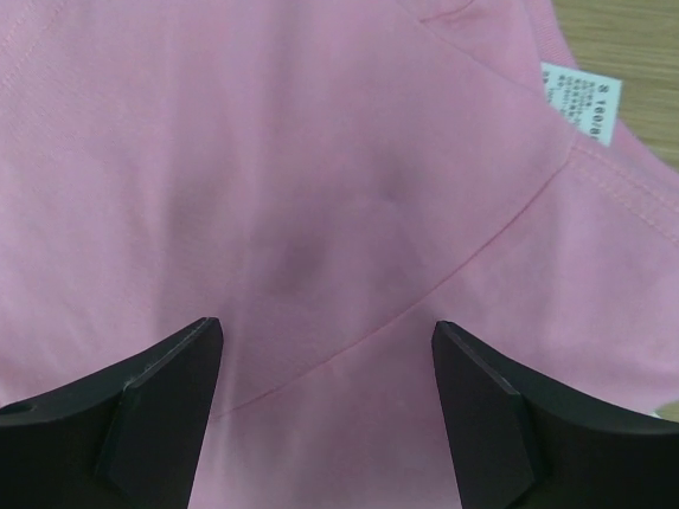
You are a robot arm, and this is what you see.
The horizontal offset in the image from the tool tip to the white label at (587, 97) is 9.0cm right.
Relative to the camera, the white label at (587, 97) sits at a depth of 15.9cm.
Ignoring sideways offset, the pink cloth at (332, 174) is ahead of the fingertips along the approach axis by 4.7cm.
